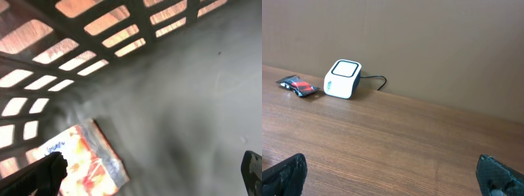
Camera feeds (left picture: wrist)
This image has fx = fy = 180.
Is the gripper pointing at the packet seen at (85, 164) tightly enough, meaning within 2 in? No
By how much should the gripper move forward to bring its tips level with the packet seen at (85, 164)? Still 3.8 cm.
